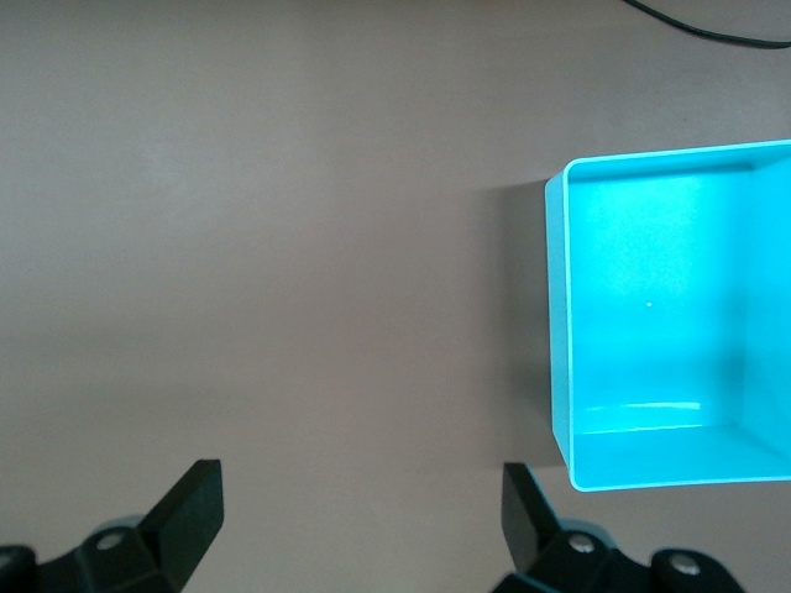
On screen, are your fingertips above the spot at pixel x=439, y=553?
Yes.

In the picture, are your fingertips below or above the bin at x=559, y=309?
The fingertips appear below the bin at x=559, y=309 in the picture.

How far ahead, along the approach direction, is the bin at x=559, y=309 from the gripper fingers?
Close to 0.304 meters.

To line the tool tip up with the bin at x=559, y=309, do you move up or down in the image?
Move up in the image.

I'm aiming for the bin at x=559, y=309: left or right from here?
Right, judging by the image.

